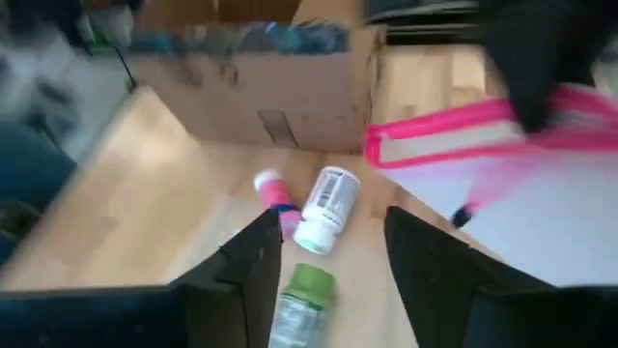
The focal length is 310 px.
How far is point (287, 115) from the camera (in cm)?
38.7
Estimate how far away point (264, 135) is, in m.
0.45
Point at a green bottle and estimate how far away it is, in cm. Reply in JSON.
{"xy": [305, 299], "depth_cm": 30.1}
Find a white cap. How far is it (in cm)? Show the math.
Location: (314, 235)
Edge pixels: (296, 230), (334, 242)
Apparent size = sqrt((334 - 296)^2 + (242 - 230)^2) = 40 px
Real size: about 4.5 cm
Distance = focal length * real size / apparent size = 310 * 4.5 / 40 = 34.9 cm
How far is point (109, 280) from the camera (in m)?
0.41
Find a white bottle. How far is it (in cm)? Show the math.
Location: (326, 209)
Edge pixels: (308, 250), (346, 170)
Apparent size = sqrt((346 - 308)^2 + (250 - 170)^2) = 89 px
Real size: about 10.0 cm
Distance = focal length * real size / apparent size = 310 * 10.0 / 89 = 34.8 cm
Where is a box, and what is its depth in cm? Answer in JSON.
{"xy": [263, 82], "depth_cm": 34.5}
